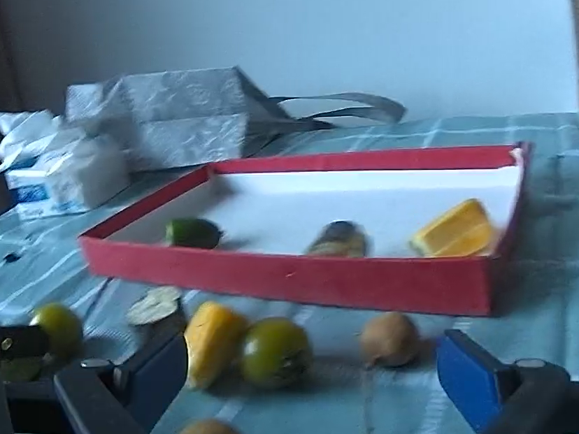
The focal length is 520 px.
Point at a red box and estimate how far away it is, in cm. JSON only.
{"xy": [394, 284], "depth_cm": 26.7}
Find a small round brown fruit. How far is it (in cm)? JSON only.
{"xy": [390, 338], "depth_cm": 22.9}
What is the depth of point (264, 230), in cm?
42.0
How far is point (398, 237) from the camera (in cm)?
36.3
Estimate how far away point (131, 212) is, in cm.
44.2
